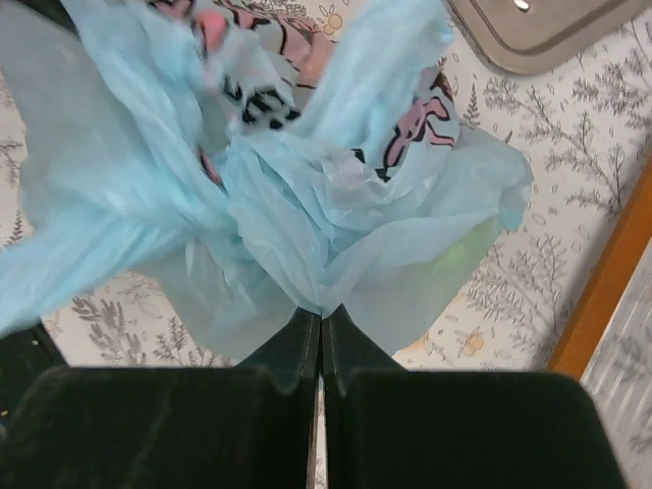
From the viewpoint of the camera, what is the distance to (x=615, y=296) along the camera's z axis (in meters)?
0.256

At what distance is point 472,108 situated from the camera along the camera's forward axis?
28.5 centimetres

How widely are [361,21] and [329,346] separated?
4.92 inches

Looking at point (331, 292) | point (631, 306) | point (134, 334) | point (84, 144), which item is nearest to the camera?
point (331, 292)

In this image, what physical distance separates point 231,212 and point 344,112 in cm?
5.8

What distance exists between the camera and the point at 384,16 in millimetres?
153

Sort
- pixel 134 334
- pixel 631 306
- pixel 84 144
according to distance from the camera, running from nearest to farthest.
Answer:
pixel 84 144 → pixel 631 306 → pixel 134 334

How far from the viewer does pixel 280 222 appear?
5.11 inches

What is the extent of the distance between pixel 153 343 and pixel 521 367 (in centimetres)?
27.5

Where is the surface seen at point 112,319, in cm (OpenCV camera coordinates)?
(-16.8, 5.5, 31.3)

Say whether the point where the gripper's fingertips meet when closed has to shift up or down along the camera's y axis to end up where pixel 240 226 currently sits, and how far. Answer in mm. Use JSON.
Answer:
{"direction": "up", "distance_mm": 26}

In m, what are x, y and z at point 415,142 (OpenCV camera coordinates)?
(0.036, -0.043, 0.161)

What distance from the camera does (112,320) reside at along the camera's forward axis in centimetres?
31.3

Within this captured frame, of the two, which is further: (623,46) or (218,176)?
(623,46)

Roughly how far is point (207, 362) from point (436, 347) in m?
0.172

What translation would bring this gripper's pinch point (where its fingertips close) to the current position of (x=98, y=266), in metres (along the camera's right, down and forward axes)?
(-0.088, -0.012, 0.006)

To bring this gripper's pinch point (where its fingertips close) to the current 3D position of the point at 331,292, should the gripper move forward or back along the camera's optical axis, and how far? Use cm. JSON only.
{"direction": "back", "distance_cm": 2.3}

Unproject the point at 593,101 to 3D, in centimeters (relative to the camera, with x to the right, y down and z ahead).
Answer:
(18.7, -10.3, 27.7)

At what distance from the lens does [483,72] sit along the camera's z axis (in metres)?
0.284

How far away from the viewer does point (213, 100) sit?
0.482 ft

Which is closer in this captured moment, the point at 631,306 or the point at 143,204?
the point at 143,204

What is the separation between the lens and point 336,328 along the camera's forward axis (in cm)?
10.4

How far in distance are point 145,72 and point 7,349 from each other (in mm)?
312

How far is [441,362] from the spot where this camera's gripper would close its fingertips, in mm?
175

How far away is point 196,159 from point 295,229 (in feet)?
0.140

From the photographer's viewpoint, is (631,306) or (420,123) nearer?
(420,123)

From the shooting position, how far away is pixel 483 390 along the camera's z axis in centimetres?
3.3
